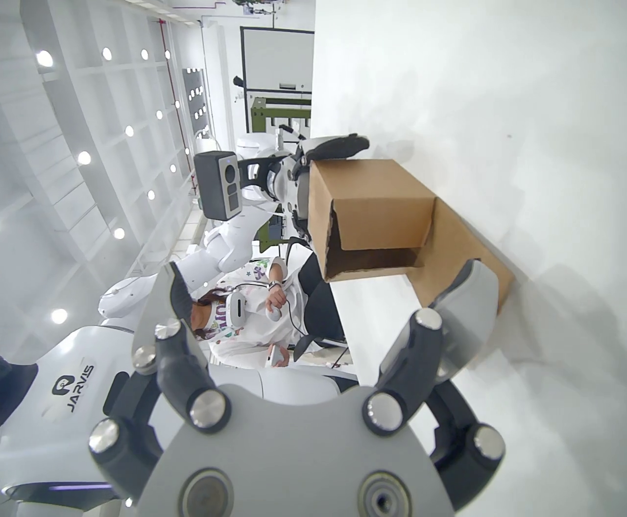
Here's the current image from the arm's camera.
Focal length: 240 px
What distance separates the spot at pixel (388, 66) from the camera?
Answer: Maybe 22.6 cm.
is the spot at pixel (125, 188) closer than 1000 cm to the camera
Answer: Yes
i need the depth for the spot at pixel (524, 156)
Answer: Depth: 10.6 cm.
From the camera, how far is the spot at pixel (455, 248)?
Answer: Close to 15.0 cm.
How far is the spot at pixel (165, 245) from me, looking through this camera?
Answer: Depth: 602.6 cm.
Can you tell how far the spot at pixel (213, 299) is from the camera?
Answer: 102.7 cm from the camera.
